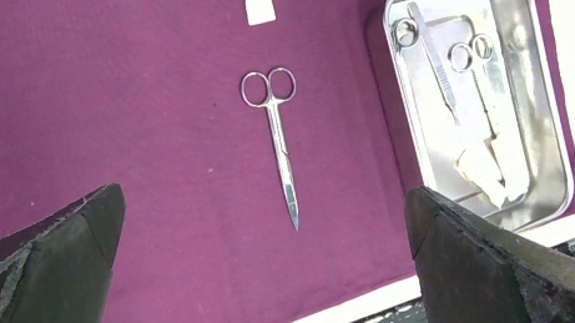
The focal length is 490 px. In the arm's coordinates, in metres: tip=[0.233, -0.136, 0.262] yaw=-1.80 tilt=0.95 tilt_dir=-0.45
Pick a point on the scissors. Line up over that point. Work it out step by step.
Scissors: pixel (273, 101)
Going straight down, the gripper lands at: (177, 176)
Gap right in the image ≈ 0.080 m
Gap up in the image ≈ 0.061 m
Image right, in the arm's axes = (cos(yaw), sin(yaw)) = (cos(-1.80), sin(-1.80)) = (-0.227, -0.974)
Image up, in the arm's axes = (-sin(yaw), cos(yaw)) = (0.974, -0.227)
Move = gap right × image right + gap up × image up = 0.080 × (-0.227, -0.974) + 0.061 × (0.974, -0.227) = (0.041, -0.092) m
Target = tip + move = (0.233, -0.136) + (0.041, -0.092) = (0.274, -0.228) m
Length of the move = √(0.041² + (-0.092)²) = 0.101 m
Lined up before moving (within 0.02 m)? 0.101 ≥ 0.02, so no
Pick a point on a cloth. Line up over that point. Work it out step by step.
Cloth: pixel (57, 41)
Going straight down, the gripper lands at: (177, 176)
Gap right in the image ≈ -0.089 m
Gap up in the image ≈ 0.100 m
Image right, in the arm's axes = (cos(yaw), sin(yaw)) = (cos(-1.80), sin(-1.80)) = (-0.227, -0.974)
Image up, in the arm's axes = (-sin(yaw), cos(yaw)) = (0.974, -0.227)
Move = gap right × image right + gap up × image up = -0.089 × (-0.227, -0.974) + 0.100 × (0.974, -0.227) = (0.118, 0.064) m
Target = tip + move = (0.233, -0.136) + (0.118, 0.064) = (0.351, -0.072) m
Length of the move = √(0.118² + 0.064²) = 0.134 m
Lined up before moving (within 0.02 m)? 0.134 ≥ 0.02, so no
